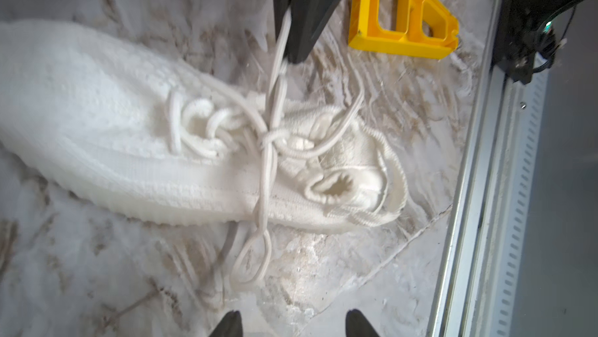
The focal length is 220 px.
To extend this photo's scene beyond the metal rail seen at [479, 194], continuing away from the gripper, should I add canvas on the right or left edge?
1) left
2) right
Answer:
2) right
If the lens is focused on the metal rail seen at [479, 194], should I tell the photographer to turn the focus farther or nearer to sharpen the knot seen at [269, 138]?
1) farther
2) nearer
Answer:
2) nearer
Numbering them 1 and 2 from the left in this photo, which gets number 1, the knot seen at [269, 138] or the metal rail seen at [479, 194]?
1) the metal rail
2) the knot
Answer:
2) the knot
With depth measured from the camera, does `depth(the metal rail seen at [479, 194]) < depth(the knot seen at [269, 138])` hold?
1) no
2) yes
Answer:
1) no
